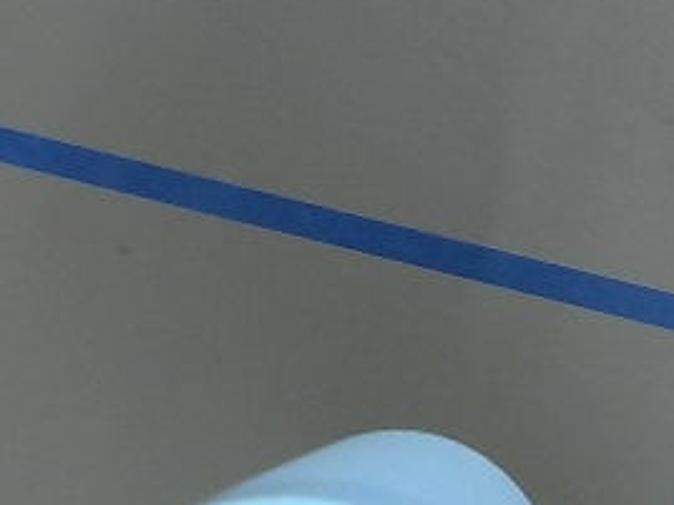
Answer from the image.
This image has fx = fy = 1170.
Input: The spot at 74,146 closer than 700 millimeters to the lens?
Output: yes
Input: The spot at 474,363 closer than 140 millimeters to the lens?
Output: no
Input: The spot at 660,267 closer than 800 millimeters to the lens?
Output: yes
Input: The spot at 227,69 closer than 600 millimeters to the lens?
Output: yes
